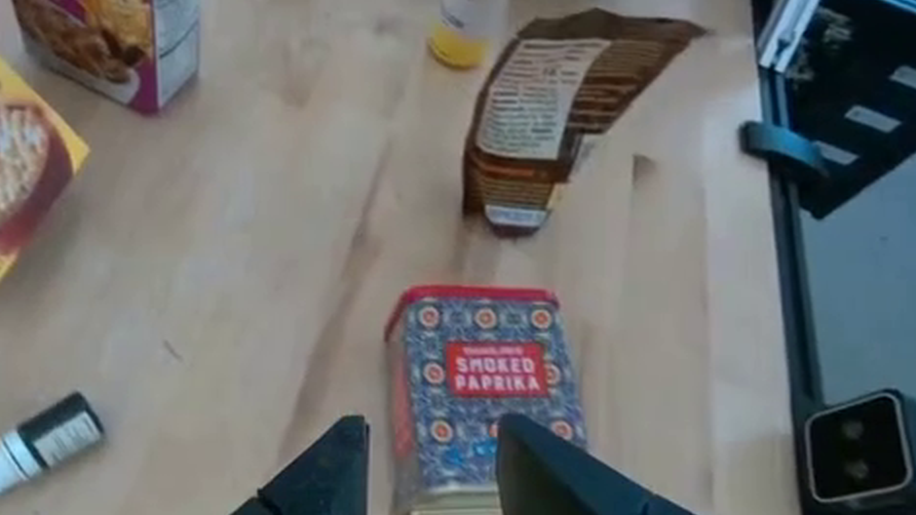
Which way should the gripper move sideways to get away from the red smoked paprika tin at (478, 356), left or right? left
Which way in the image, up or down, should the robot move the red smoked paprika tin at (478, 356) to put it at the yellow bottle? up
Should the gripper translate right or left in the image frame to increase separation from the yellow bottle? left
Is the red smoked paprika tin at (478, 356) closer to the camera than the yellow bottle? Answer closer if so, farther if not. closer
